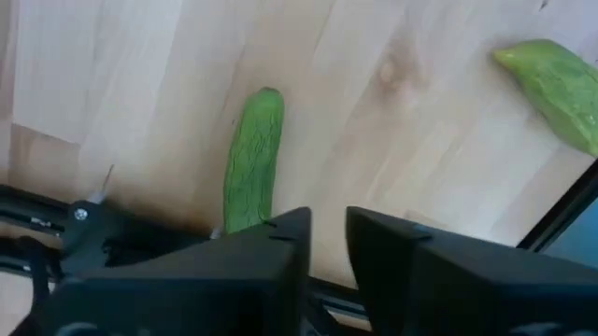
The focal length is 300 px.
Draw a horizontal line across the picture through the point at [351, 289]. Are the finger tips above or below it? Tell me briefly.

The finger tips appear above the point at [351, 289] in the picture.

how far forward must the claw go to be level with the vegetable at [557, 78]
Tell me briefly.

4.9 inches in the pointing direction.

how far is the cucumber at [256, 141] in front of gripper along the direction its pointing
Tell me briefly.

4.4 inches along the approach axis.

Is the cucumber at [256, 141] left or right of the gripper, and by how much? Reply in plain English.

1.7 inches to the left to line up with the cucumber at [256, 141].

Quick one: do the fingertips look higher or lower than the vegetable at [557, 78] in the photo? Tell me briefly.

In the photo, the fingertips appear lower than the vegetable at [557, 78].

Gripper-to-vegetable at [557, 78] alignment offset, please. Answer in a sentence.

The offset is 6.7 inches to the right and 1.8 inches up.

